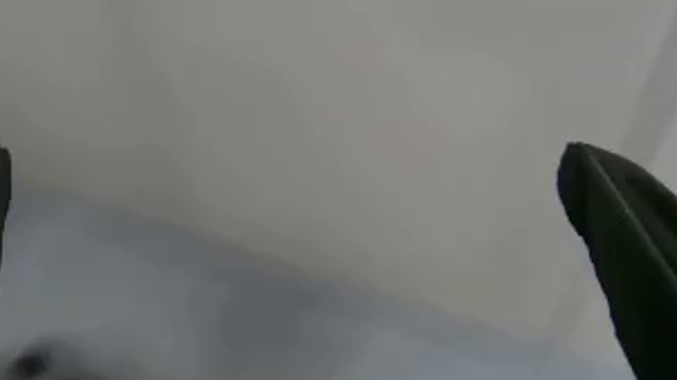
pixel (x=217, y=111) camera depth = 27.4in.
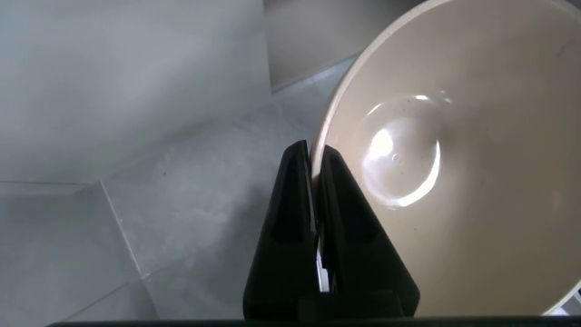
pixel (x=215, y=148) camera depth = 27.9in.
